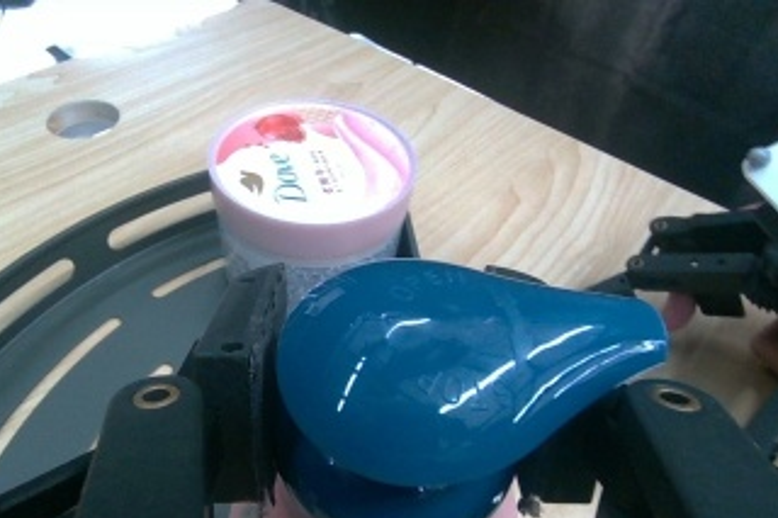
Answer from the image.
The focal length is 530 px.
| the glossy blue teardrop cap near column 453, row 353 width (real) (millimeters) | 46 |
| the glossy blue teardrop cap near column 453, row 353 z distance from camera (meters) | 0.075 |
